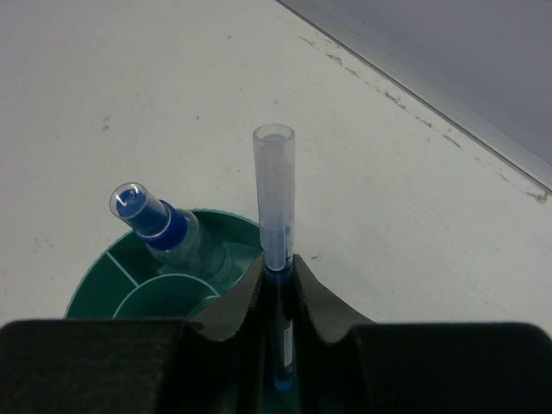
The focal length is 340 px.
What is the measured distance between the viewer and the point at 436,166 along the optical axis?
30.7 cm

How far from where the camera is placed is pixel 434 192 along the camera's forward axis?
299 millimetres

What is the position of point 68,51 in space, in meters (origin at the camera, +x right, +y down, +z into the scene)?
(-0.251, -0.188, 0.392)

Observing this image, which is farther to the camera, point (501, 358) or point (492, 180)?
point (492, 180)

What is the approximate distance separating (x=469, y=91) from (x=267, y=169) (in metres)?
0.321

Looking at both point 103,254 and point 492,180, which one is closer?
point 103,254

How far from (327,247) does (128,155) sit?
0.706 ft

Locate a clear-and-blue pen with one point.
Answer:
[274,198]

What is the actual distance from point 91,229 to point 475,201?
347 millimetres

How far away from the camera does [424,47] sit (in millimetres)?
332

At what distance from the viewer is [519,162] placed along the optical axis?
31.4 centimetres

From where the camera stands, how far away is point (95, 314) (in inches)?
8.26

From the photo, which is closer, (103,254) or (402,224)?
(103,254)

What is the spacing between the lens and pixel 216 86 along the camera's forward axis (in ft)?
1.172

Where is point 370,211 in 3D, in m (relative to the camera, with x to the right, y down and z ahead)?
(0.077, 0.000, 0.298)

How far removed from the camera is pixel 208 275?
21.1 cm

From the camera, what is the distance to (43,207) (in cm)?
32.5

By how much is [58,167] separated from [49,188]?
0.075ft
